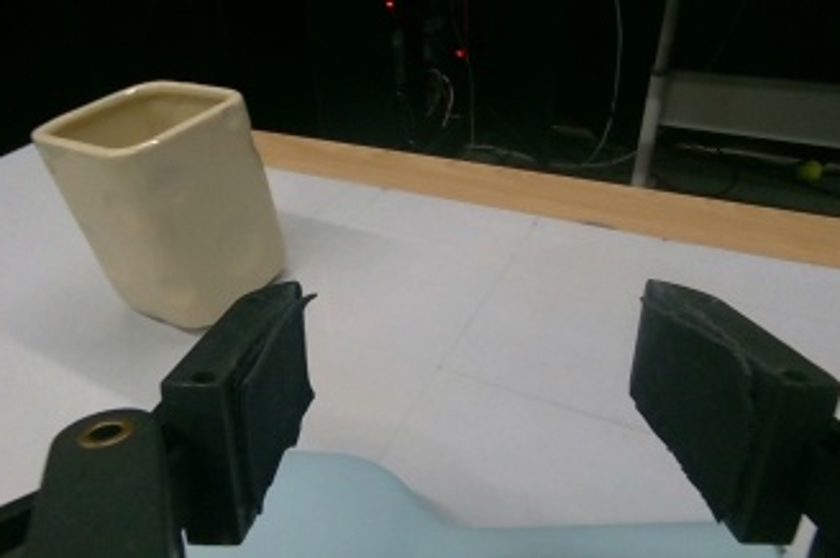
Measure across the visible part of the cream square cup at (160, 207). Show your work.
Physical size ≈ 9.4 cm
Opposite edges: (89, 243), (259, 158)
Size in the image = sqrt((259 - 89)^2 + (243 - 158)^2) = 190 px
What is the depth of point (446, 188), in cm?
44.0
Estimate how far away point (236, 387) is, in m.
0.072
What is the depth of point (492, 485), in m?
0.217
